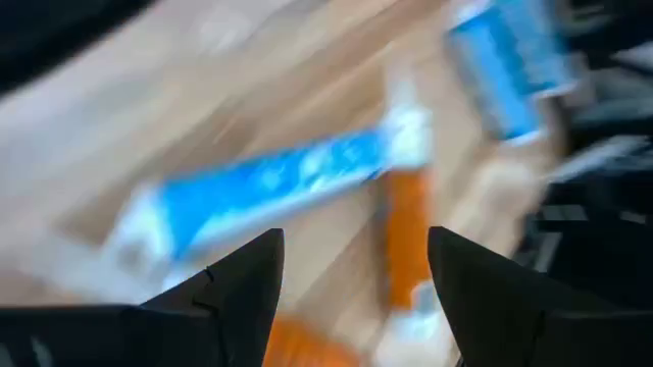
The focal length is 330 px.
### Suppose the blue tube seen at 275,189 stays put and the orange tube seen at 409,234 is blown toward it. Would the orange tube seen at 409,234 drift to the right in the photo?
no

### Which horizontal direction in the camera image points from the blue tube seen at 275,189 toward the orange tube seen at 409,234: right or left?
right

